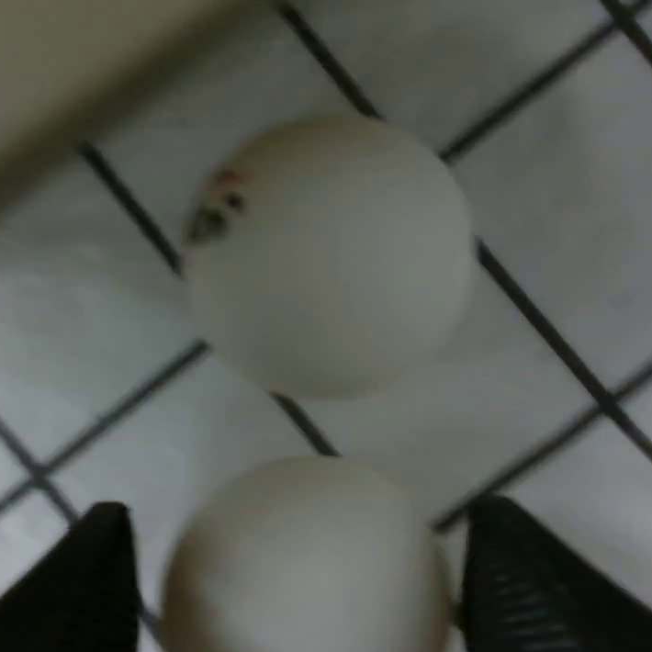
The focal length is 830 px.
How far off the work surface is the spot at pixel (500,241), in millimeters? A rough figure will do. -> Its height is 0 mm.
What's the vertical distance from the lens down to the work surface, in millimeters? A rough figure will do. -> It's 135 mm up.
